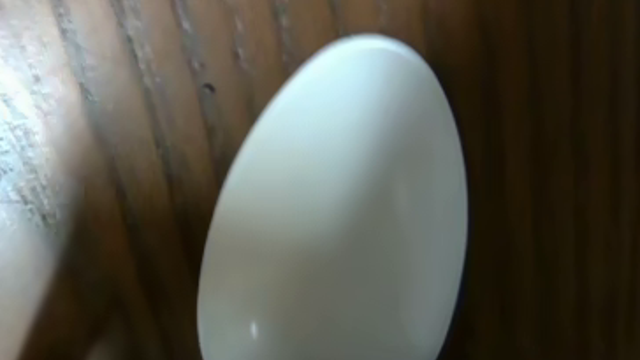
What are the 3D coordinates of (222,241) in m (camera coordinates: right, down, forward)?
(-0.014, 0.009, 0.081)

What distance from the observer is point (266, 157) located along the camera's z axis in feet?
0.255

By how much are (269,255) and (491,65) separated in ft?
0.128

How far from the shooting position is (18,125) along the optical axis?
7.2 centimetres

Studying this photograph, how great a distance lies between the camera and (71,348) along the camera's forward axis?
0.276 feet

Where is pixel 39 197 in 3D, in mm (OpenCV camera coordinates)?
(-39, 2, 75)

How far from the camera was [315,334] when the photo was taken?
8.9cm

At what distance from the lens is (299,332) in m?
0.088

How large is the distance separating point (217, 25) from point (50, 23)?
21mm

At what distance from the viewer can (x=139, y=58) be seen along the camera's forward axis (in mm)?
72

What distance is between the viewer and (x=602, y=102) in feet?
0.274

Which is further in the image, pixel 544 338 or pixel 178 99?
pixel 544 338

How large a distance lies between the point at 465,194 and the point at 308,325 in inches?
1.18

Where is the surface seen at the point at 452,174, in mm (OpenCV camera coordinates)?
(18, -1, 83)

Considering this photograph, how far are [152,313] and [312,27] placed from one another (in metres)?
0.048

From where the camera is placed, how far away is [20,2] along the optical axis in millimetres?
67

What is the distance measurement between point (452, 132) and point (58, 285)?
0.061 m

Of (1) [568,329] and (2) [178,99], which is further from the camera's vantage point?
(1) [568,329]

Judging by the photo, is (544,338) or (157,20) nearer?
(157,20)

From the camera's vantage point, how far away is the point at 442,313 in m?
0.090
